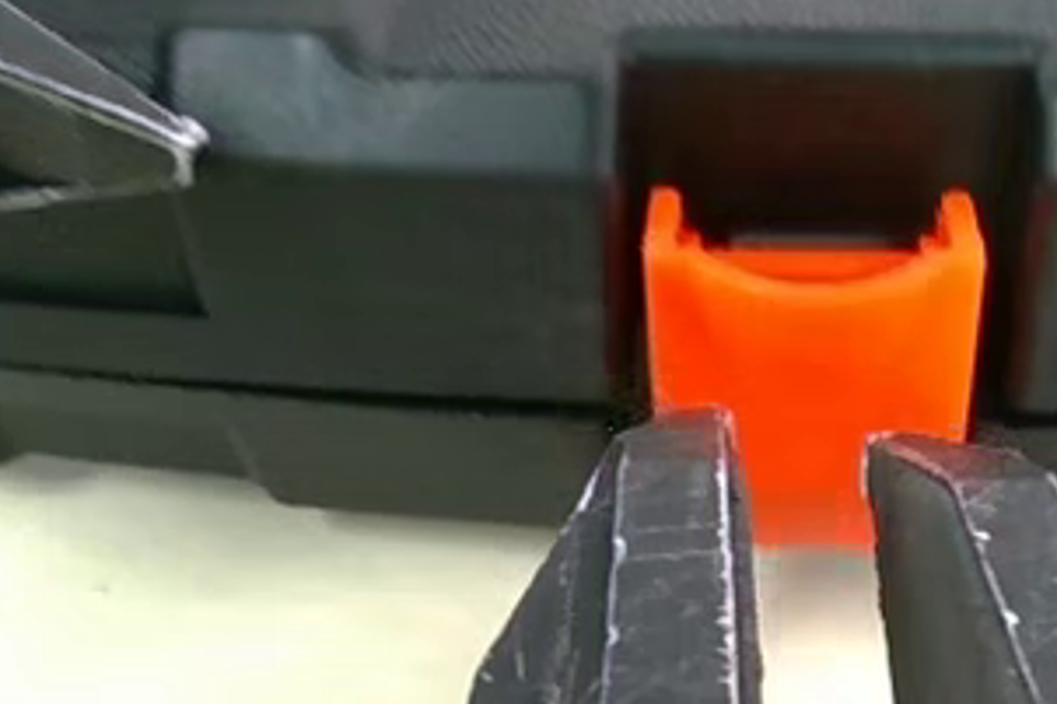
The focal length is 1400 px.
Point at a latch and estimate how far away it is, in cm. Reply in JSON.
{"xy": [810, 292], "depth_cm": 11.4}
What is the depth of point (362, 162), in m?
0.115
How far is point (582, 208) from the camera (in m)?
0.116
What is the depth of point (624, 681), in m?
0.067
